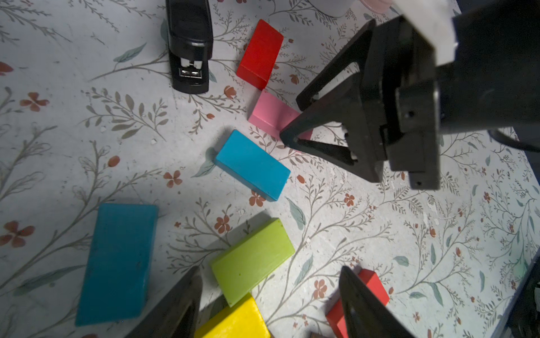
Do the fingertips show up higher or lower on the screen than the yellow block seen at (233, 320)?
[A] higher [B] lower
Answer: [A]
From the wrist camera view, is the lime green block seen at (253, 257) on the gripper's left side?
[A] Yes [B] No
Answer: [A]
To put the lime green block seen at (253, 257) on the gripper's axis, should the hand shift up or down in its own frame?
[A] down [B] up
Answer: [A]
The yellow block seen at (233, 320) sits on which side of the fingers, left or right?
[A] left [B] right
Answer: [A]
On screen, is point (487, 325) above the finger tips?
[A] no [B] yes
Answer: [A]
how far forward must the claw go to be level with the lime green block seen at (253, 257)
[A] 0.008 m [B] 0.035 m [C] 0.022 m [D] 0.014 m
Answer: [B]
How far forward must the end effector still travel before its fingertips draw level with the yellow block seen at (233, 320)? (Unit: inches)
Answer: 0.3 in
